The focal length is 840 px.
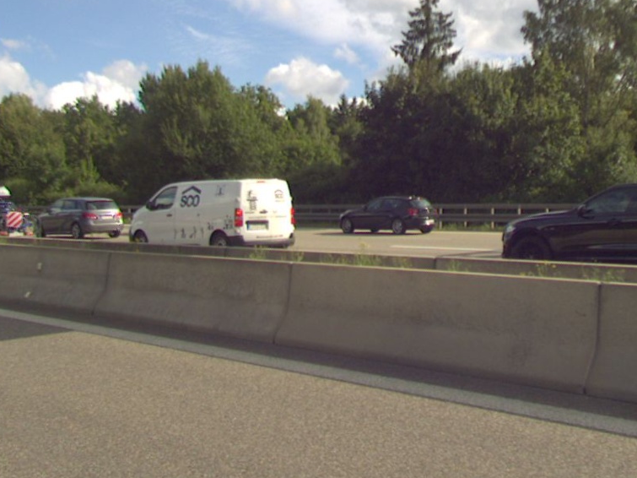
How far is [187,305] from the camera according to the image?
32.5ft

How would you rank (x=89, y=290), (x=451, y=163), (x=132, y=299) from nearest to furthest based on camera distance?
(x=132, y=299), (x=89, y=290), (x=451, y=163)

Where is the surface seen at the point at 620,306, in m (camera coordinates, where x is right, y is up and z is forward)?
(2.25, -0.48, 6.14)

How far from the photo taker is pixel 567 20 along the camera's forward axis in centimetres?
5267

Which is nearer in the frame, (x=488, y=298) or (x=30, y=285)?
(x=488, y=298)

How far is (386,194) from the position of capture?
46.9 meters

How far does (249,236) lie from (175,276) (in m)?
8.71

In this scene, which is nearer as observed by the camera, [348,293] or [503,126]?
[348,293]

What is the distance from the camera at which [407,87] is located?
4273 centimetres

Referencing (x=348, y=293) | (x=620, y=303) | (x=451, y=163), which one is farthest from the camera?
(x=451, y=163)

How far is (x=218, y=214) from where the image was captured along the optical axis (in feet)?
64.4

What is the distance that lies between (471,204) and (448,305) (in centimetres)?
3401

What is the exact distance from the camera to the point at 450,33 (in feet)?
189

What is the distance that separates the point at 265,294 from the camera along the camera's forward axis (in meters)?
9.03

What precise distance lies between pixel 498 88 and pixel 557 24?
593 inches

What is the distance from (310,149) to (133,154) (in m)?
18.2

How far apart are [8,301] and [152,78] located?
7027 cm

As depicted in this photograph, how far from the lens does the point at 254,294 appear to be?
30.0 feet

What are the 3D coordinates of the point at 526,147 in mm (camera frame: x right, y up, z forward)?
(10068, 4286, 39635)

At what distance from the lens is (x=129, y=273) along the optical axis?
427 inches

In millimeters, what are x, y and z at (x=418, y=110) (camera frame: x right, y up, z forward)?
(5270, 6535, 43360)

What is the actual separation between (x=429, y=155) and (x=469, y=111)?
3.19m

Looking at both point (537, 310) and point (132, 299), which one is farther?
point (132, 299)
